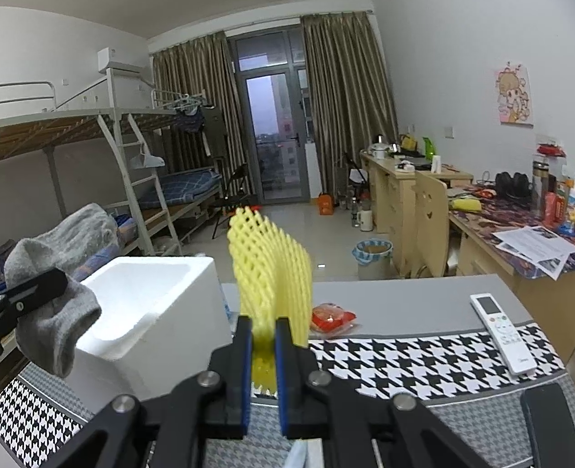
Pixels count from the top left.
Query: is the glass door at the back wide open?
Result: No, it's closed.
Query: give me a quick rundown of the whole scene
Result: It's a dorm-style room with a metal bunk bed on the left, wooden desks on the right and a curtained glass door at the back. Up front is a table with a black-and-white patterned cover, holding a white bin, a remote-like white device and a red packet. Black grippers hold a fuzzy yellow cloth in the middle and a grey fabric item at the left.
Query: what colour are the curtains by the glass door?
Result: They're a brownish grey.
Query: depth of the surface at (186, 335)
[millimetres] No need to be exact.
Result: I'd say 242 millimeters.
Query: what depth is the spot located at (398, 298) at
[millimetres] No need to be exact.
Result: 445 millimeters or so.
